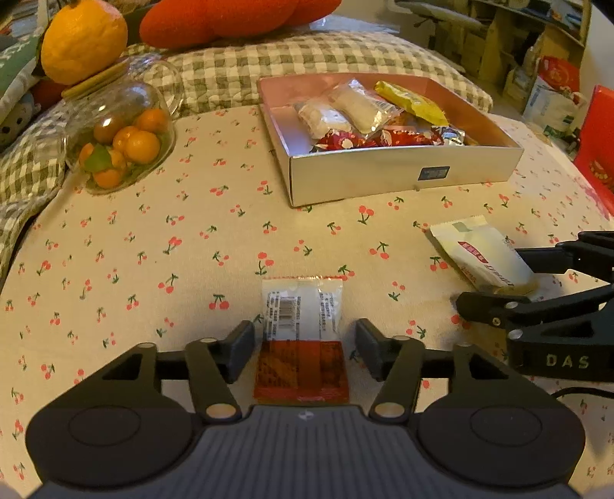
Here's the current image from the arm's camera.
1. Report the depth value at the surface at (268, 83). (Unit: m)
0.303 meters.
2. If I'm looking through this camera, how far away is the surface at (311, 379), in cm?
13.9 centimeters.
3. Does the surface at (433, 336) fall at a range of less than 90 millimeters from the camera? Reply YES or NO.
NO.
